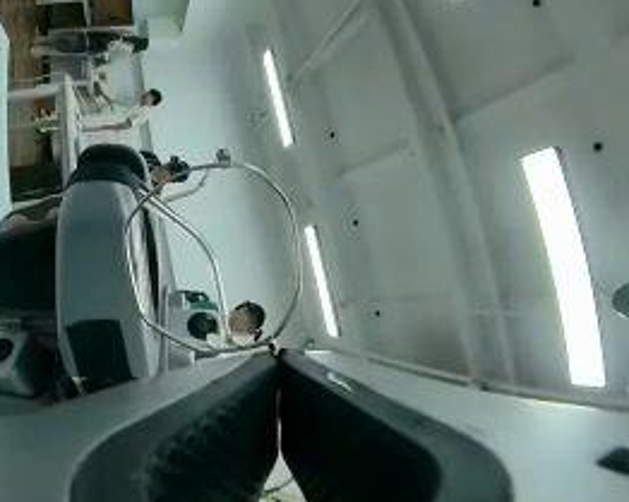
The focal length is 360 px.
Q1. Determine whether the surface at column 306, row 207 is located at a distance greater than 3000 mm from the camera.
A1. yes

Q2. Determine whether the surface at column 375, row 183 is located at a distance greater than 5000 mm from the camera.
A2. no

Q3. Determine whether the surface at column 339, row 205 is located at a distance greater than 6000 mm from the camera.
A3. no

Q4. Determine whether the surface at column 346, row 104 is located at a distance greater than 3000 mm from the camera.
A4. yes

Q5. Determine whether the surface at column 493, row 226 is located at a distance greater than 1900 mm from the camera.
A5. yes

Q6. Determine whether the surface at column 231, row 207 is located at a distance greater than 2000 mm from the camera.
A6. yes

